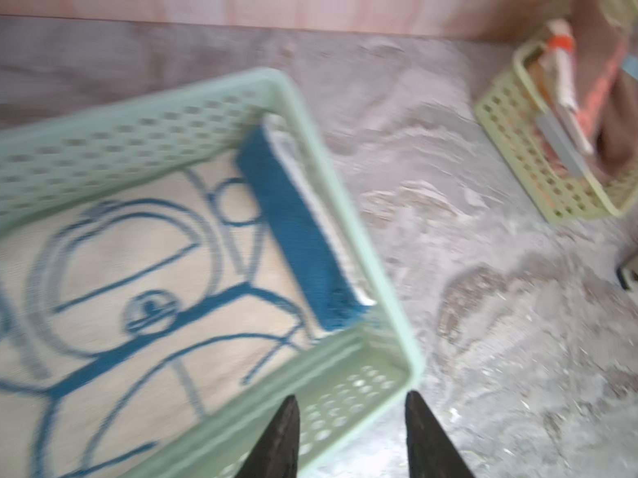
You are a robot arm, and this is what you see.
Is the direct distance between the white towel at (138,306) and the gripper's fingertips at most 40 cm? Return JSON.
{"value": true}
Would the pale green basket at (43,167) be too far for the gripper if its fingertips can move just 40 cm? Return JSON.
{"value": false}
